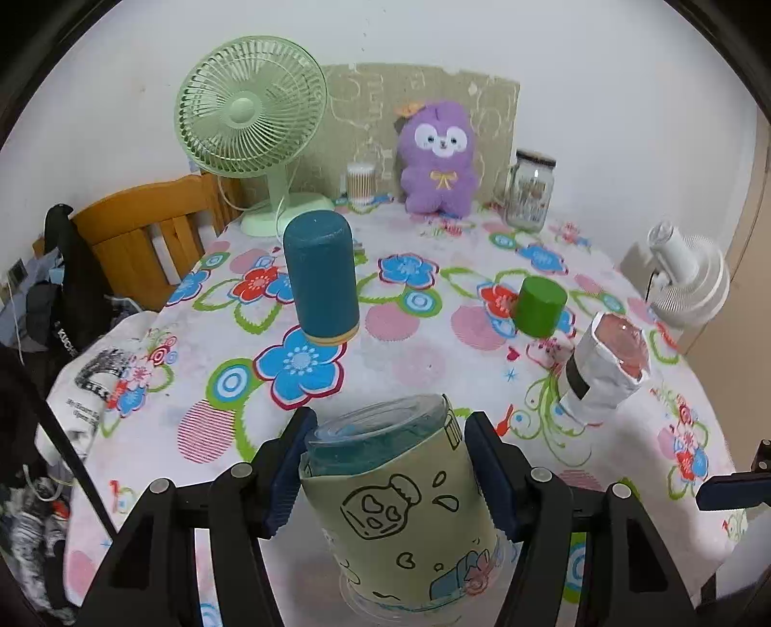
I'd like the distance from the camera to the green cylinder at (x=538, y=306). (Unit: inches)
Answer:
roughly 10.0in
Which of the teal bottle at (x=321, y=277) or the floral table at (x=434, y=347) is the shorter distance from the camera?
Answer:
the teal bottle
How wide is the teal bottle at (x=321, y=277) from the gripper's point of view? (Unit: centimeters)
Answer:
roughly 5.3cm
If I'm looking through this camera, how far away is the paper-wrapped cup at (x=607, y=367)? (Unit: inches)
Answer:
roughly 6.5in
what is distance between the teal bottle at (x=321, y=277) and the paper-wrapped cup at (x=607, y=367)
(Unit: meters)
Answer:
roughly 0.220m
